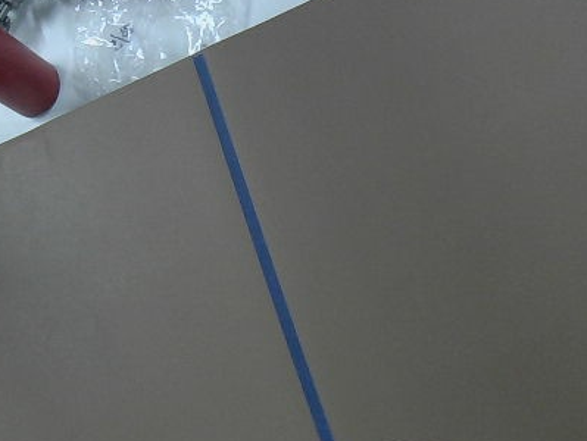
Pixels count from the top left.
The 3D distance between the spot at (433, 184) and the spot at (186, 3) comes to 350 millimeters.
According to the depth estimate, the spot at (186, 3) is 708 millimeters from the camera.
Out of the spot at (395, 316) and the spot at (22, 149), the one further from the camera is the spot at (22, 149).
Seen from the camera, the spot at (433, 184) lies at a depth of 509 millimeters.
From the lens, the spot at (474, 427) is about 464 millimeters away.
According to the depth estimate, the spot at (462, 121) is 513 millimeters from the camera.
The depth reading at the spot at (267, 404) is 504 millimeters.
